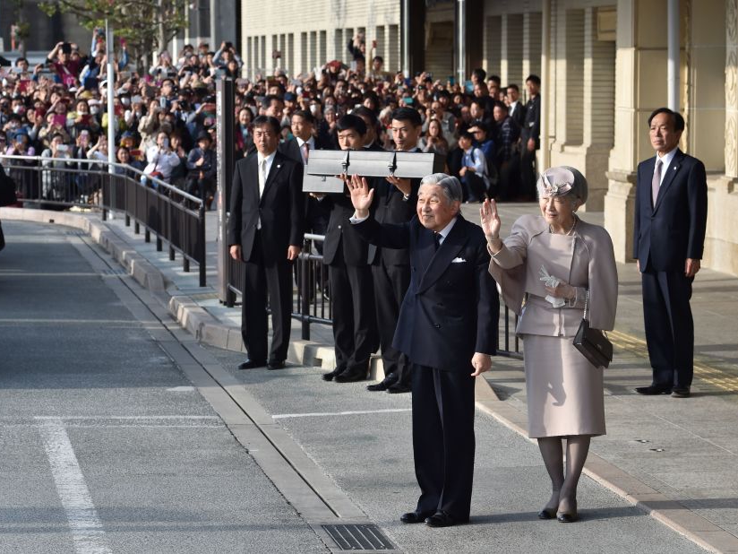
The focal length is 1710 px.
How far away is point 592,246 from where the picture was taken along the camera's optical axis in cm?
759

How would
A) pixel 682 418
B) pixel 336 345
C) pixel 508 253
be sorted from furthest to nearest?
pixel 336 345
pixel 682 418
pixel 508 253

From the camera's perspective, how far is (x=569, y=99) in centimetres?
2608

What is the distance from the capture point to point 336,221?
11.7m

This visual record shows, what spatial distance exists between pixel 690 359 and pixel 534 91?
16.6m

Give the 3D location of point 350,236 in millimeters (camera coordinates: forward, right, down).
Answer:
(11609, -125, -276)

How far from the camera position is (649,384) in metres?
11.3

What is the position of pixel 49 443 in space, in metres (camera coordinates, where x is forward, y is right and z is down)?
(9.65, -1.80, 0.94)

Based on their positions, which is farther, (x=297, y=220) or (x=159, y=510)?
(x=297, y=220)

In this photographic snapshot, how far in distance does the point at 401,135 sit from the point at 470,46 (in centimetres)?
2404

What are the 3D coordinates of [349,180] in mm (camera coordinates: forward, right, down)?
(8085, -91, -455)

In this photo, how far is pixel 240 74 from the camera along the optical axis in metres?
43.5

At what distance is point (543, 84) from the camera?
1031 inches

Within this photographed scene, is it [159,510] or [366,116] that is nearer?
[159,510]

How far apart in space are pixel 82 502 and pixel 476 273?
2195 millimetres

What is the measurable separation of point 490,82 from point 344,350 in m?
17.3

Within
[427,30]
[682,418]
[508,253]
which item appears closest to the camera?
[508,253]

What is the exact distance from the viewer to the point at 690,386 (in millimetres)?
10811

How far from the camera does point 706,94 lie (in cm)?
1809

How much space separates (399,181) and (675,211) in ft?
8.54

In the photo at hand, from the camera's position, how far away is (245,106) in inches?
971

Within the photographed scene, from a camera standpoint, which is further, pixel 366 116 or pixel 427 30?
pixel 427 30

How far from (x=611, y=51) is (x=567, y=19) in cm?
104
